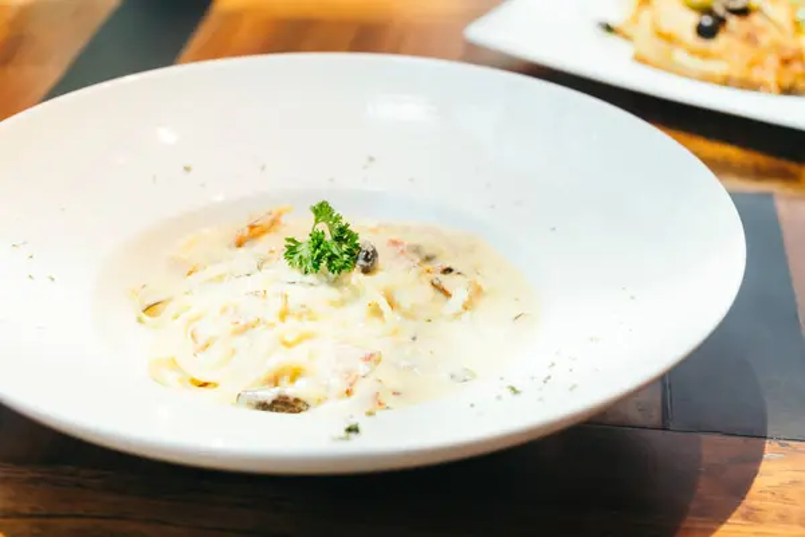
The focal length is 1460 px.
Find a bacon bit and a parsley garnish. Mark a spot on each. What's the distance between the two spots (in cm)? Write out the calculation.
Bacon bit: at (260, 226), depth: about 59.5 cm
Parsley garnish: at (325, 245), depth: about 54.1 cm
Gap across the image: about 3.0 cm
Depth gap = 59.5 - 54.1 = 5.4 cm
Distance = sqrt(gap across the image^2 + depth gap^2) = sqrt(3.0^2 + 5.4^2) = 6.2 cm
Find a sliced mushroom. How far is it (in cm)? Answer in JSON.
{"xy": [271, 402], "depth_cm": 48.8}
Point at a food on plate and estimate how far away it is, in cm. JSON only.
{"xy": [332, 312], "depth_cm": 53.2}
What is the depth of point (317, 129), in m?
0.63
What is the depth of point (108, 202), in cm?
58.2
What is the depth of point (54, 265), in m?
0.54
